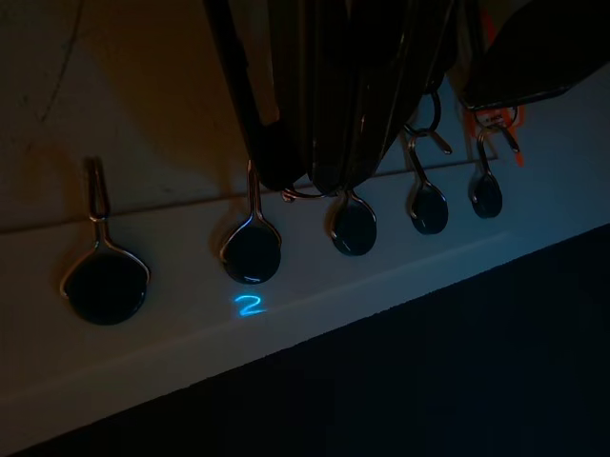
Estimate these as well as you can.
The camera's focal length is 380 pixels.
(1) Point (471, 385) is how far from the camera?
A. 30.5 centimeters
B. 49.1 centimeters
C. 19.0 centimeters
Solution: C
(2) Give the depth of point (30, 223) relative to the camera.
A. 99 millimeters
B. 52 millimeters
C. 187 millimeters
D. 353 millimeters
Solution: A
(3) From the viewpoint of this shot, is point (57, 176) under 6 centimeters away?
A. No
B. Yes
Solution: A
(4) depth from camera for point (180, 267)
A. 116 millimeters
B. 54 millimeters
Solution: A
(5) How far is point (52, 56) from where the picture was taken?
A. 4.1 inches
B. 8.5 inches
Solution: A
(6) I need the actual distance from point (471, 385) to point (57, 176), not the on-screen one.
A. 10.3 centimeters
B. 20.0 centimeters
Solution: B
